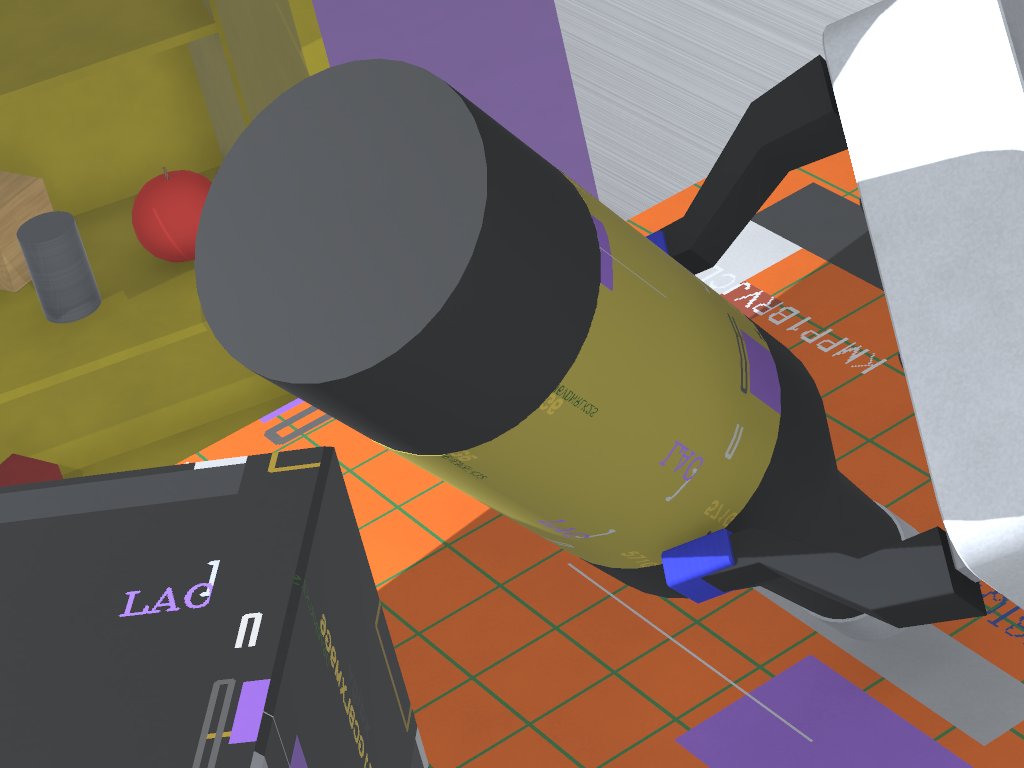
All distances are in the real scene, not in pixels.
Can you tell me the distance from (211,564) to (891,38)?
0.993 feet

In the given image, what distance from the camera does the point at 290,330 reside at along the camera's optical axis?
50.9 centimetres

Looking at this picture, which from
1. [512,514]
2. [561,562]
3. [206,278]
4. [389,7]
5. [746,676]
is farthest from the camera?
[389,7]

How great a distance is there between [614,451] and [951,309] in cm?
6.8

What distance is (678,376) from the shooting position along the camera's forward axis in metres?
0.55

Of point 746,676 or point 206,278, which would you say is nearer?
point 206,278

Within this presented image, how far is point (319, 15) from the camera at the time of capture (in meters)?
3.16

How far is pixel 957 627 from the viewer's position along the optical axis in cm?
71.0

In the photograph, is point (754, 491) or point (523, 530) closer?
point (754, 491)

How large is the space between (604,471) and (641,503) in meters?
0.02

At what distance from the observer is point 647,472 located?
22.04 inches

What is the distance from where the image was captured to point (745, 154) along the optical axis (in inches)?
23.89

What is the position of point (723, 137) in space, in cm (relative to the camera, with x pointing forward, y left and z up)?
(178.9, -12.7, 14.8)

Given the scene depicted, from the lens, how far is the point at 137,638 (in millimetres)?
297

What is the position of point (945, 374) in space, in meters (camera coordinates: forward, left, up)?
(0.547, -0.080, 0.002)

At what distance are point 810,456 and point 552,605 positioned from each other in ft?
0.53

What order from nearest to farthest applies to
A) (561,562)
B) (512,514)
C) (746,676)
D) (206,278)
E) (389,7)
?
(206,278) → (512,514) → (746,676) → (561,562) → (389,7)

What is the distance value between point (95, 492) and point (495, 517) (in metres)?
0.47

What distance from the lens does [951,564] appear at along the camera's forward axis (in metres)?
0.56

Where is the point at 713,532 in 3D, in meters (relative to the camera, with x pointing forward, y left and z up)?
(0.582, -0.039, -0.029)

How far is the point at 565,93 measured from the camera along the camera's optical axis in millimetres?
2901
